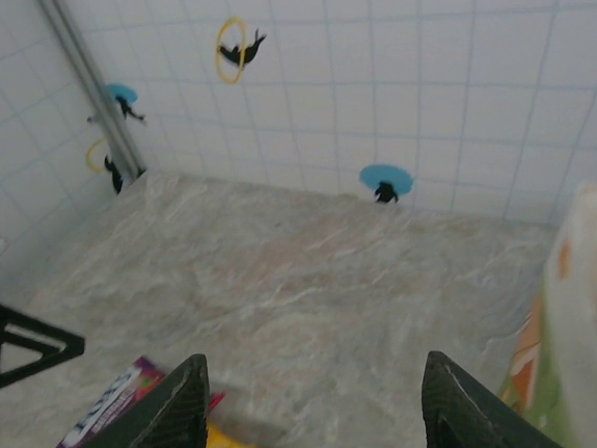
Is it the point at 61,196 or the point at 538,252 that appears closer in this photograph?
the point at 538,252

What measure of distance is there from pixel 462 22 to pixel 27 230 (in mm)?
781

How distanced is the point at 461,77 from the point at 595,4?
14.8cm

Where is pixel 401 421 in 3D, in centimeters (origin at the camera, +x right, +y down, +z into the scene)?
(10.4, 19.9, 40.3)

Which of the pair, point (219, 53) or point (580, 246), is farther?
point (219, 53)

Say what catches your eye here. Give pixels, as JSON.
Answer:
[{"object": "paper bag", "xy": [596, 319]}]

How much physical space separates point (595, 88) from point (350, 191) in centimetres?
37.5

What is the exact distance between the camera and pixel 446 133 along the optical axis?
1.871ft

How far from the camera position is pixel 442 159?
23.59 inches

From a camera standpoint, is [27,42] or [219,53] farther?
[27,42]

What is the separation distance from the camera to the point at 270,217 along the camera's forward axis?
68.8 centimetres

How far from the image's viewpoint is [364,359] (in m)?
0.46

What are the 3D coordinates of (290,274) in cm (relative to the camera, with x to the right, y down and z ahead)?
(-1.2, 7.3, 58.1)

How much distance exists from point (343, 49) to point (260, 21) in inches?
5.09

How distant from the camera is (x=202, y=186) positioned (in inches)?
31.47

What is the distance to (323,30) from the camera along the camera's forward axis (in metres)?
0.55

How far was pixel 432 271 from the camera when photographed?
541mm

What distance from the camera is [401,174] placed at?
64.8cm
